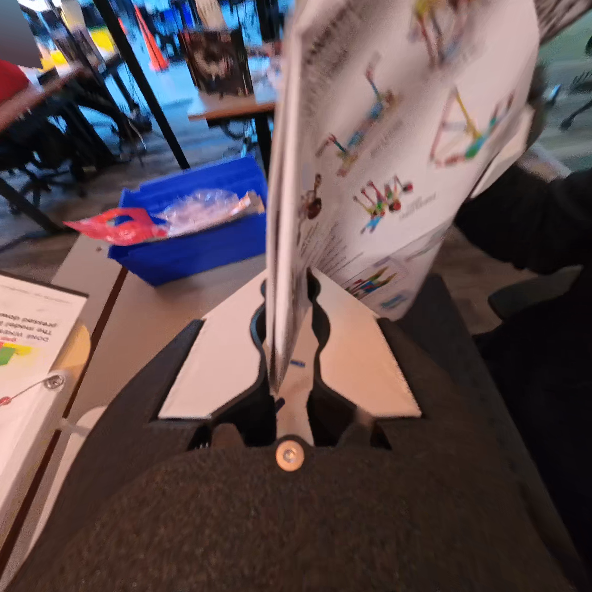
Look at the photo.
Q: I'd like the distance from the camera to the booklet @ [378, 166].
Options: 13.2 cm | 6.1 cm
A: 13.2 cm
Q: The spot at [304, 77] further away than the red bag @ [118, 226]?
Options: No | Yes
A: No
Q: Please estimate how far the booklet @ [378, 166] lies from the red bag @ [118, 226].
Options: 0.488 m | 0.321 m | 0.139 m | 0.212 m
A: 0.488 m
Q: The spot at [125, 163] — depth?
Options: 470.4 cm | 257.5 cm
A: 257.5 cm
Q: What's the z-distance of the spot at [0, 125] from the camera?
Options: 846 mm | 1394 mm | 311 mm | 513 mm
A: 1394 mm
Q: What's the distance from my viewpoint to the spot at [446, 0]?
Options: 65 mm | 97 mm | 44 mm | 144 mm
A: 97 mm
